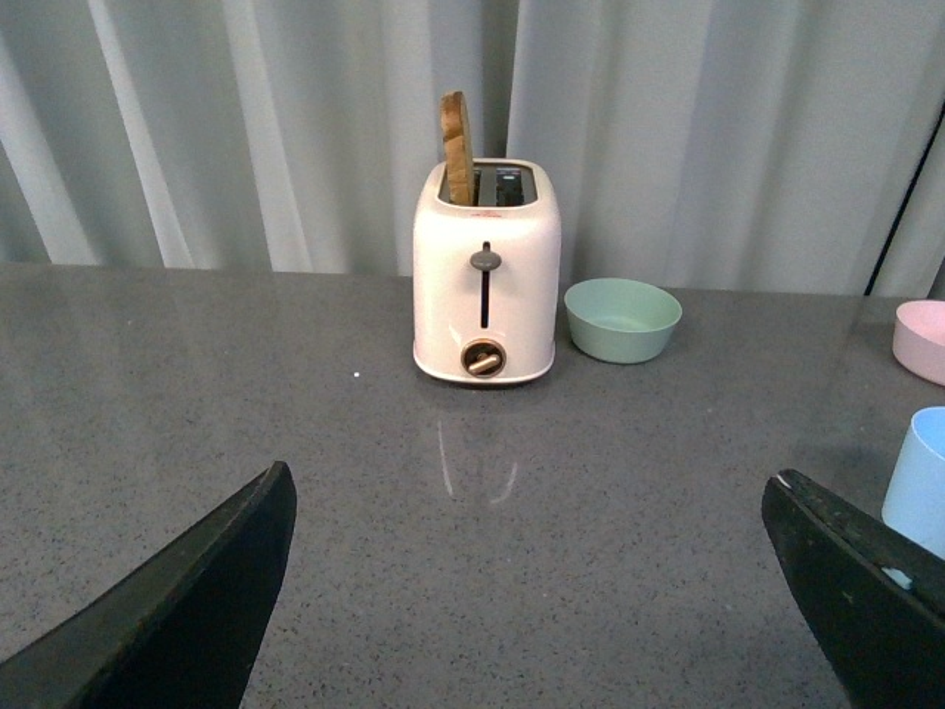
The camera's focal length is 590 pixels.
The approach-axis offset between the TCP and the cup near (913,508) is 8.3 inches.
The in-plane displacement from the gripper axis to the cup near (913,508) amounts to 11.2 inches right and 8.2 inches down.
